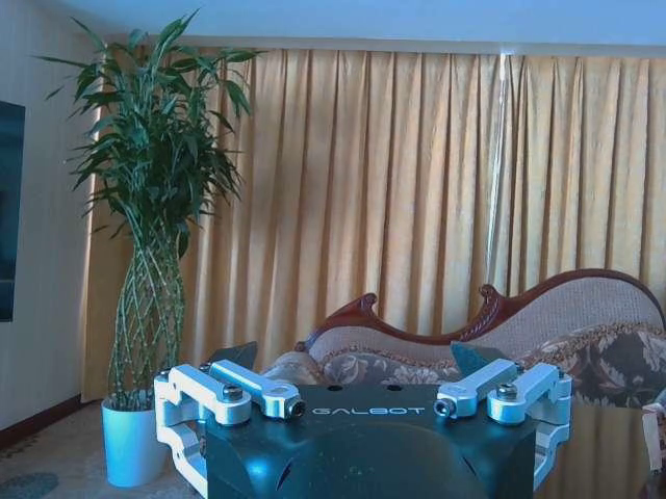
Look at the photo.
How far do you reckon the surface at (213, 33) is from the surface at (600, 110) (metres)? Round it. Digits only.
2.3
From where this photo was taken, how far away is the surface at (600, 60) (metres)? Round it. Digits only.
2.5
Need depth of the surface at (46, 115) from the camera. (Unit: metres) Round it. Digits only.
2.2
